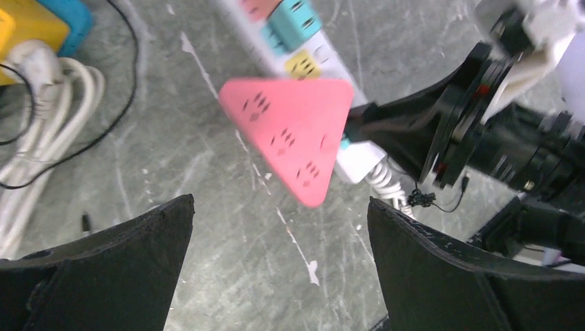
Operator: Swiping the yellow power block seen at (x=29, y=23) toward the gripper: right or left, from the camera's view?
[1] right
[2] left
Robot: 1
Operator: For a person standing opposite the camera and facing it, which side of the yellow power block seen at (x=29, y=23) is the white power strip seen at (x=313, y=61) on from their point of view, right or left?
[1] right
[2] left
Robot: 2
